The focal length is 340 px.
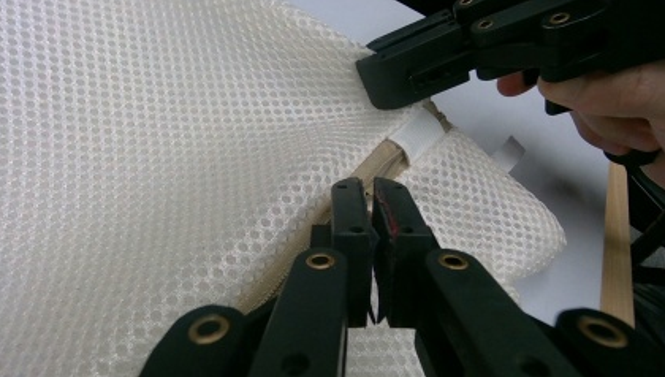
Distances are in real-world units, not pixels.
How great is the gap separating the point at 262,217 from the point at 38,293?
65mm

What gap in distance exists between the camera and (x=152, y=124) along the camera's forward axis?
0.509ft

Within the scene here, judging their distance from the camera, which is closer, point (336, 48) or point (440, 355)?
point (440, 355)

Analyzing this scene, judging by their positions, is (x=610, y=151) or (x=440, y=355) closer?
(x=440, y=355)

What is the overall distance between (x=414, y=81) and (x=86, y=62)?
0.148 metres

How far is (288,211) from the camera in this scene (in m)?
0.114

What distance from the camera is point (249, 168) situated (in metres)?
0.140

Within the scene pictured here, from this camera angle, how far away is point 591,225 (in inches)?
8.58

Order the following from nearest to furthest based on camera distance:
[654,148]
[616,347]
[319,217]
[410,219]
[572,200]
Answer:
[616,347], [410,219], [319,217], [654,148], [572,200]

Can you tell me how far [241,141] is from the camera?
158 mm

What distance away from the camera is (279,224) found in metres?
0.110

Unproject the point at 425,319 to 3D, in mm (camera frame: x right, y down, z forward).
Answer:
(19, 27, 71)

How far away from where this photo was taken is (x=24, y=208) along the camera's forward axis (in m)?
0.112

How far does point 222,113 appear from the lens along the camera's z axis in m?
0.164

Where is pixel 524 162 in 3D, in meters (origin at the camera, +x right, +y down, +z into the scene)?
(0.131, -0.018, 0.233)

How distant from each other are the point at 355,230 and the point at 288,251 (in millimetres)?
38

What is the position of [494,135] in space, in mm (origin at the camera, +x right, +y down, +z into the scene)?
(115, -38, 244)

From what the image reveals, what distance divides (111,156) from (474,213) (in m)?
0.163

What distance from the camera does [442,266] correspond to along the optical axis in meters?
0.067

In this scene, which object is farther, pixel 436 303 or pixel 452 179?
pixel 452 179

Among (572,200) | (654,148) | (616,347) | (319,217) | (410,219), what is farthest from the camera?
(572,200)

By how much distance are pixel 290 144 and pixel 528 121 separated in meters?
0.206

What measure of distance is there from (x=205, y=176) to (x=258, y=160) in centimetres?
2.3
